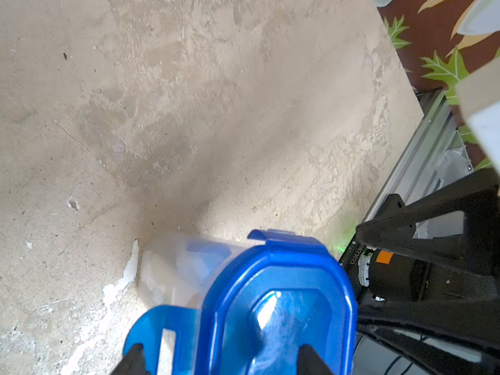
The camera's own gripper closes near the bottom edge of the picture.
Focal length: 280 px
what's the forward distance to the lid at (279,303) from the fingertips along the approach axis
roughly 0.9 in
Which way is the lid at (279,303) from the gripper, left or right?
right
